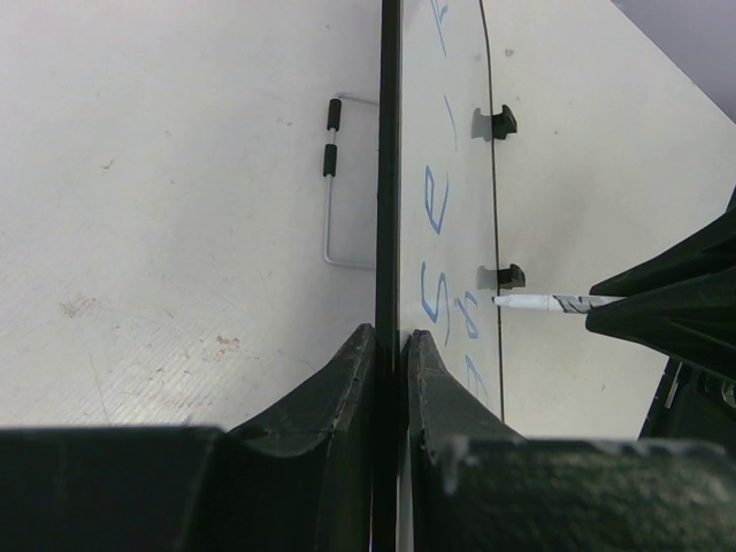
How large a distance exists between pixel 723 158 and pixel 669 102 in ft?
0.322

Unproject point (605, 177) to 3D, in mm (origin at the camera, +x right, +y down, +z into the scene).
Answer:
(252, -104, 506)

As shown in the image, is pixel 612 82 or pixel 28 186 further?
pixel 612 82

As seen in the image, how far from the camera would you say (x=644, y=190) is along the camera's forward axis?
1.702ft

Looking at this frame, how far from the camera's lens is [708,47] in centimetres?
58.6

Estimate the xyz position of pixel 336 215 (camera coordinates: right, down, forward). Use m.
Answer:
(-0.024, -0.049, 0.409)

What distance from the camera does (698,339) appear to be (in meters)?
0.222

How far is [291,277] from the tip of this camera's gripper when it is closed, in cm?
24.8

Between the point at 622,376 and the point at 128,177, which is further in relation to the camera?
the point at 622,376

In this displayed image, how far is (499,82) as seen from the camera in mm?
493

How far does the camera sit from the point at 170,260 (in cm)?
36.6

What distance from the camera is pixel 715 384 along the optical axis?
477 mm

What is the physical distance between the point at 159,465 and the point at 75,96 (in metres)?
0.416

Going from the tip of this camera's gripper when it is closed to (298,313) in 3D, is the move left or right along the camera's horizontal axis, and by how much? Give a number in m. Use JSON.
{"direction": "left", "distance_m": 0.060}

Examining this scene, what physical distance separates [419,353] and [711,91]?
726mm

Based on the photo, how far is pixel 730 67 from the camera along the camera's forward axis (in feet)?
1.936

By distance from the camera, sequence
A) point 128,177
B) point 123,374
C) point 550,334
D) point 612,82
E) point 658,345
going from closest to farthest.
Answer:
point 658,345
point 123,374
point 128,177
point 550,334
point 612,82

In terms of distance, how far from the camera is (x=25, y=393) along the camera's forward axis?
324mm

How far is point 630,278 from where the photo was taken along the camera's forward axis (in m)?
0.234

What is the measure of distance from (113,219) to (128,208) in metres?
0.012

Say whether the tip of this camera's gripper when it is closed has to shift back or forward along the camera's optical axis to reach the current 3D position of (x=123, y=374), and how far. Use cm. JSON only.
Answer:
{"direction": "forward", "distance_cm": 19.2}

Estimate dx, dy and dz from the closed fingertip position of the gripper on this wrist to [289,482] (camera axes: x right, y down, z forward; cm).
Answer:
(-1.5, 0.0, -10.2)

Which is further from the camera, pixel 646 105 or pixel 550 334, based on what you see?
pixel 646 105

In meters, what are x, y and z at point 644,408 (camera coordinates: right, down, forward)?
(0.266, 0.128, 0.453)

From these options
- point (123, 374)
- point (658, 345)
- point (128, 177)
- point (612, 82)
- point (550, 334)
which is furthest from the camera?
point (612, 82)

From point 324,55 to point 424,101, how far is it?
30.1 centimetres

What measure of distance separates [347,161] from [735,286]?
0.306 m
